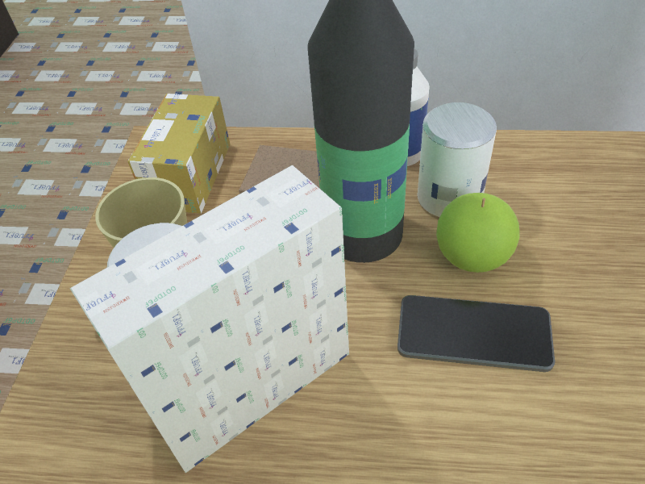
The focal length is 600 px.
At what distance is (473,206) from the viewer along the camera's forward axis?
58.6cm

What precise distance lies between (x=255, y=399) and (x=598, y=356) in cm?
31.5

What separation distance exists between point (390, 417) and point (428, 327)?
96mm

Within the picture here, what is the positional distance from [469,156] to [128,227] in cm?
35.6

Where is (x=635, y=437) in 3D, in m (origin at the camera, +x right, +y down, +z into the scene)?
(0.262, 0.163, 0.505)

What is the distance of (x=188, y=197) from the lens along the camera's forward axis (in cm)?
68.8

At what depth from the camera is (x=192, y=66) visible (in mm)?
2222

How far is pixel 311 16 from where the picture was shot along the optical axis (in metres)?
1.025

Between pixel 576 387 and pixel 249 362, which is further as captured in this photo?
pixel 576 387

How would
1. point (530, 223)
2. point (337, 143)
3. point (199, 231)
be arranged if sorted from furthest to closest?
point (530, 223) → point (337, 143) → point (199, 231)

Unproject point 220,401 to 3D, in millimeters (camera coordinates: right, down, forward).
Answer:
(-80, 125, 474)

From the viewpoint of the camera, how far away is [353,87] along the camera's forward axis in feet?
1.571

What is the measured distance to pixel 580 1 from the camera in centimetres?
96.3

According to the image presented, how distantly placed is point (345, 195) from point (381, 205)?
0.038 meters

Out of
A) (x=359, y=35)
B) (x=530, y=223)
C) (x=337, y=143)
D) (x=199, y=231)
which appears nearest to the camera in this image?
(x=199, y=231)

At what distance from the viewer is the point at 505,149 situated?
2.456ft

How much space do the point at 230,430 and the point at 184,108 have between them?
388 mm

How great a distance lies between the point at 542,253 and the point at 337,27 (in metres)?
0.333

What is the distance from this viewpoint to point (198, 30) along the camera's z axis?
3.494ft

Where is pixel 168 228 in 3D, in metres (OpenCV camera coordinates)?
(-0.127, -0.011, 0.496)

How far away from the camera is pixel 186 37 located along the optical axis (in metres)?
2.359

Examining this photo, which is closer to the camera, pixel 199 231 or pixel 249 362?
pixel 199 231
